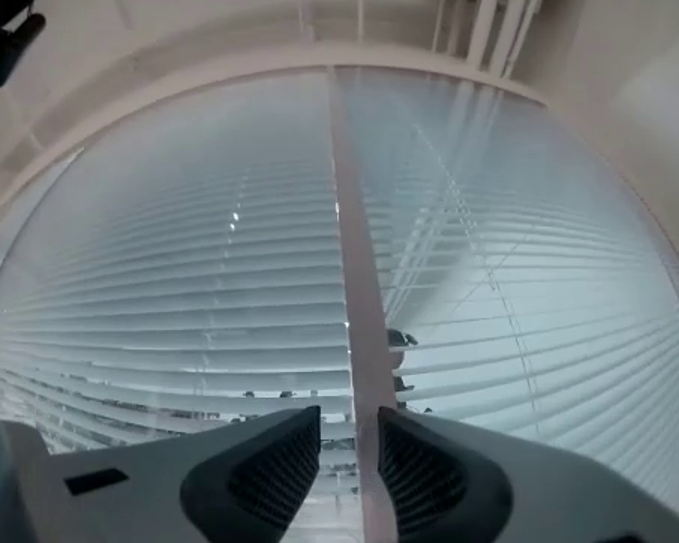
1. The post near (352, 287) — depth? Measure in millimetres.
about 193 millimetres
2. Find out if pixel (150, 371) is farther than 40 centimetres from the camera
no
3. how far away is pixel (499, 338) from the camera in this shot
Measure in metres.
about 0.188 metres
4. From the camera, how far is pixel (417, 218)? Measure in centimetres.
about 27.0 centimetres
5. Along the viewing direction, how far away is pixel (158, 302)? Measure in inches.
about 8.8 inches
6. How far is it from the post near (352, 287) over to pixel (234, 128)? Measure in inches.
about 18.6 inches
